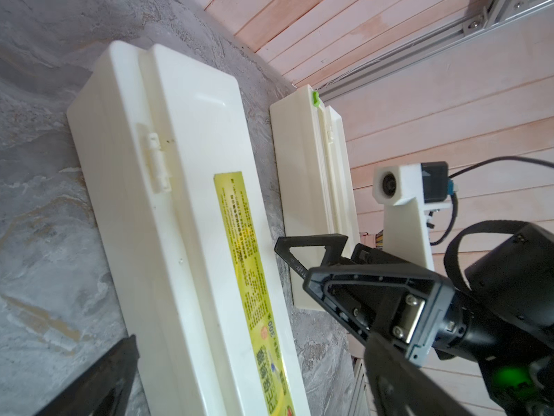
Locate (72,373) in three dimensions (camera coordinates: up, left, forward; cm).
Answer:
(-9.6, 12.6, 12.8)

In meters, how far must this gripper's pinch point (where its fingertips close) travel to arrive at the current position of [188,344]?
0.046

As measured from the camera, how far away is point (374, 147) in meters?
0.652

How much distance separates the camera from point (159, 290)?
0.402ft

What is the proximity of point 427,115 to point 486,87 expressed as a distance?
4.07 inches

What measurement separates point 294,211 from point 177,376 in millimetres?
286

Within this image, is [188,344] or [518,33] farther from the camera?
[518,33]

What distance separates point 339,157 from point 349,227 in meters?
0.126

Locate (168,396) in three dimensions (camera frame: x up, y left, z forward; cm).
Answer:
(-11.3, 7.0, 14.0)

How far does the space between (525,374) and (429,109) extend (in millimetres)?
542

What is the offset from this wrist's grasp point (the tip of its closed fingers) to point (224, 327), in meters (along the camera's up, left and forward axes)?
(-0.010, 0.018, 0.032)

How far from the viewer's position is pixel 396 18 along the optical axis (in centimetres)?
47.9

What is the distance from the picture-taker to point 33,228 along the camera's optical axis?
0.122 meters

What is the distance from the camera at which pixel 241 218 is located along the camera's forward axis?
153 mm

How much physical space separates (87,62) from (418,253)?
0.286m

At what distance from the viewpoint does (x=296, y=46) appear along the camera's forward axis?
0.468 meters

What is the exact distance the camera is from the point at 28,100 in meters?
0.129

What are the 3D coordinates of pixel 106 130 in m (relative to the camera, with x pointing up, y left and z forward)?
(0.041, 0.096, 0.121)

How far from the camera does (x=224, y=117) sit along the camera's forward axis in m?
0.155

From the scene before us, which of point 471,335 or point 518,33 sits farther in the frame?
point 518,33

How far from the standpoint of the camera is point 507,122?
54.3cm

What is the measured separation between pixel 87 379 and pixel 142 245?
69 millimetres

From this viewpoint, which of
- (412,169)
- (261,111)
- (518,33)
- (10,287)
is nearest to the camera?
(10,287)

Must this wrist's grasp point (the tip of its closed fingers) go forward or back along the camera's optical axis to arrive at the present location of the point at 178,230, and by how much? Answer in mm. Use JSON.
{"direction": "forward", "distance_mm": 28}

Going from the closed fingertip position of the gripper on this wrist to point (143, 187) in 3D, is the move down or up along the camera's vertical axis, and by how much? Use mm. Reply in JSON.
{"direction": "up", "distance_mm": 62}

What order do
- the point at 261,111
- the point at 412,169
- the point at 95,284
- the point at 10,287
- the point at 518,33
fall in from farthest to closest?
the point at 518,33, the point at 261,111, the point at 412,169, the point at 95,284, the point at 10,287

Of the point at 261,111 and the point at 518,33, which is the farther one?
the point at 518,33
